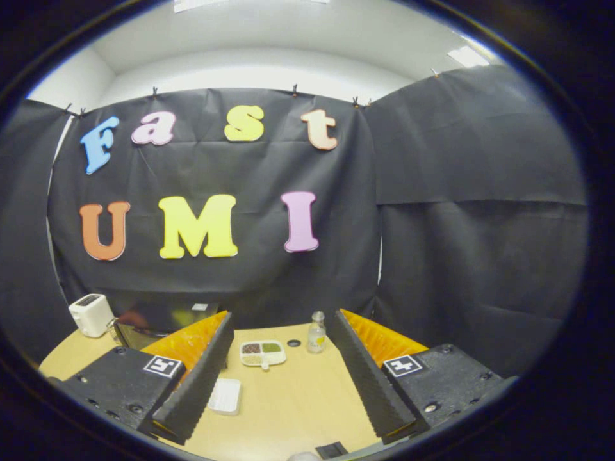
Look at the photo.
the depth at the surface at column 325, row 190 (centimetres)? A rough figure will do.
97 centimetres
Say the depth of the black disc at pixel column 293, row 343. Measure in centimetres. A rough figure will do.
70 centimetres
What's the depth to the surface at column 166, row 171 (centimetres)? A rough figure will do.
74 centimetres
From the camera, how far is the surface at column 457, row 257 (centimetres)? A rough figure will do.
64 centimetres
